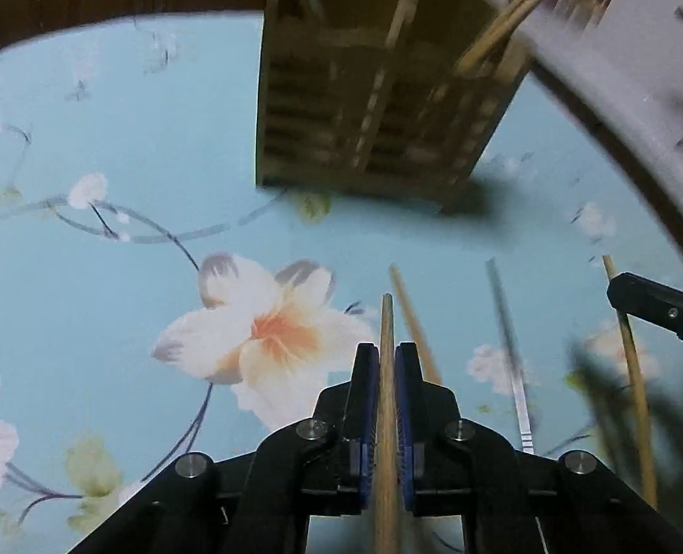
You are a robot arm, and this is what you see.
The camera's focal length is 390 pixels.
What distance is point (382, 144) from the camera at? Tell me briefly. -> About 232 mm.
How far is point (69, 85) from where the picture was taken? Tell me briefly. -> Close to 291 mm.
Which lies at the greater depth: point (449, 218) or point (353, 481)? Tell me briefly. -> Point (449, 218) is farther.
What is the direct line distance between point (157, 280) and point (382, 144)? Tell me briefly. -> Best guess: 155 mm.
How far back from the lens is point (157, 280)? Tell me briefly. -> Around 205 mm.
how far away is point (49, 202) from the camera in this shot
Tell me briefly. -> I'd estimate 216 mm.
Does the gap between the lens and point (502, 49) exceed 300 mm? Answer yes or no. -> No.
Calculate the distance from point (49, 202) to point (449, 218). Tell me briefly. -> Roughly 291 mm in a straight line.
